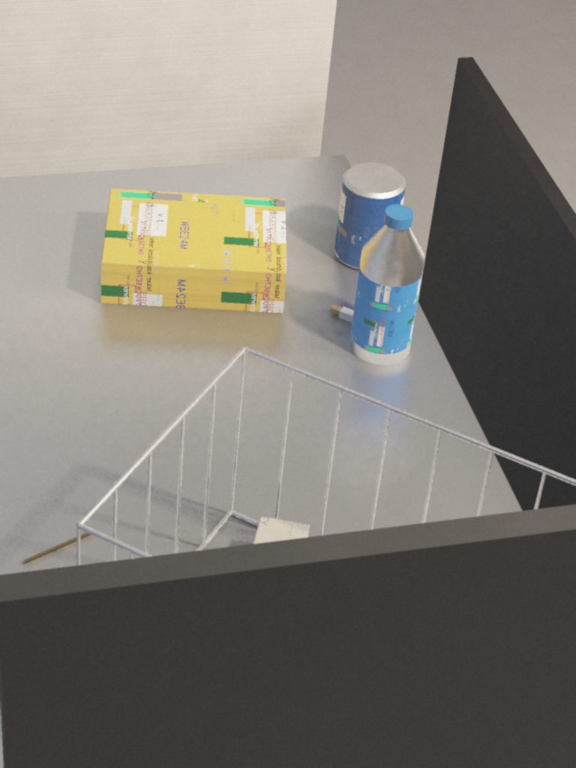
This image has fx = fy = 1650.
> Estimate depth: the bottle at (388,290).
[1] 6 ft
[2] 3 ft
1
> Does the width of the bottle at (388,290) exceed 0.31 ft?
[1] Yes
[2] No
2
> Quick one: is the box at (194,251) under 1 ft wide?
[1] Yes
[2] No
1
